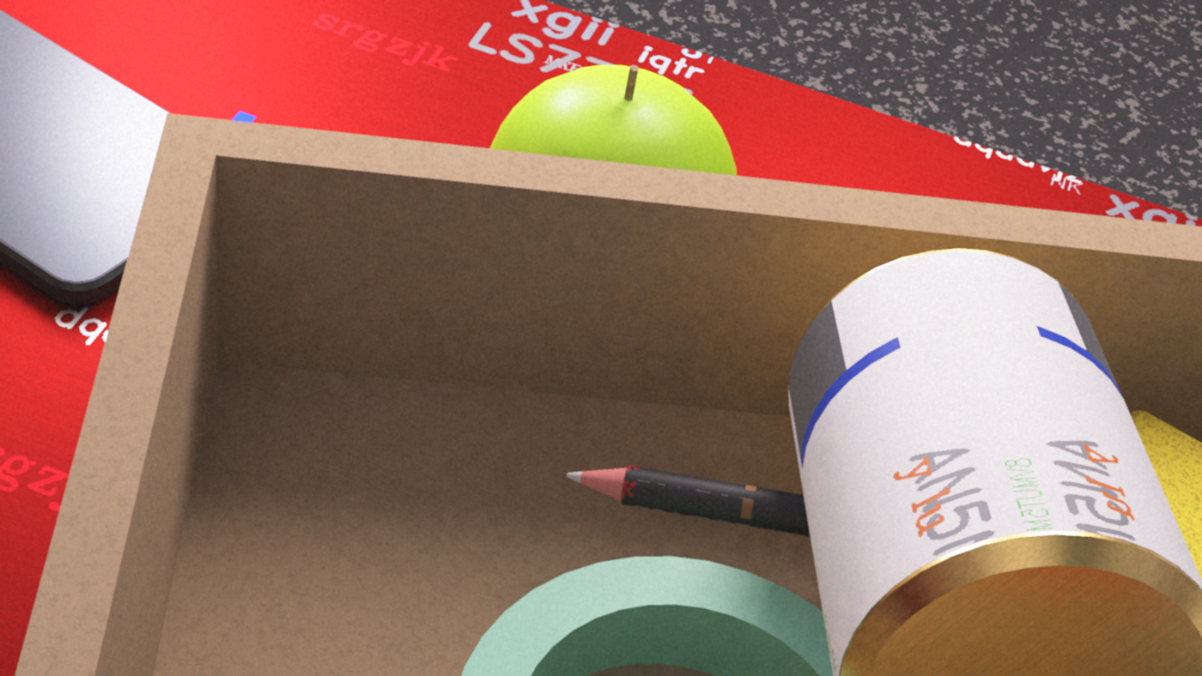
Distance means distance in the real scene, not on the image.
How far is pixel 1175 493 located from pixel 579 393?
158 mm

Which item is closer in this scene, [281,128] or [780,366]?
[281,128]

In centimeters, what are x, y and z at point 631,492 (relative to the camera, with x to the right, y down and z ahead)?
(0.7, 3.7, 43.6)

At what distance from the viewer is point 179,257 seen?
0.41 m

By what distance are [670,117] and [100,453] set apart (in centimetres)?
19.1

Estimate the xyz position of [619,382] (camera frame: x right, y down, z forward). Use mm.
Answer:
(5, 12, 491)

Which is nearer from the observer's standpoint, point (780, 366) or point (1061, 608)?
point (1061, 608)

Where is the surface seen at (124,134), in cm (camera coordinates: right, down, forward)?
(-14.2, -6.1, 53.7)

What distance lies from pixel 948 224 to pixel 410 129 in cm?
19.1

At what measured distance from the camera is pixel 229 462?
46.1 centimetres

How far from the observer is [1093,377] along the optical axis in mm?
382

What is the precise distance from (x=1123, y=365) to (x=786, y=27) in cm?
146.5

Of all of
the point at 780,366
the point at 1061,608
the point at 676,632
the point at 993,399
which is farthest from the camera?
the point at 780,366

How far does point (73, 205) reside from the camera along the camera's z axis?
0.51 metres

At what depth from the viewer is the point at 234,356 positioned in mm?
484

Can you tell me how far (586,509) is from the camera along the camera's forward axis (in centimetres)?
46.7

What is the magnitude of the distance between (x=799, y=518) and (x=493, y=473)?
0.09 m

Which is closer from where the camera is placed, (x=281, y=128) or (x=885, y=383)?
(x=885, y=383)

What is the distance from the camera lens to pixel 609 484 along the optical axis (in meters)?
0.44

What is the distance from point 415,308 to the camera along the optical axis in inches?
18.55

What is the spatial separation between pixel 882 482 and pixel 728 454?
0.13 meters

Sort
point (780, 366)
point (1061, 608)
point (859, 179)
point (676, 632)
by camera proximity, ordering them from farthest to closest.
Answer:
point (859, 179)
point (780, 366)
point (676, 632)
point (1061, 608)

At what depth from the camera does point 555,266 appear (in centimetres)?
46.1
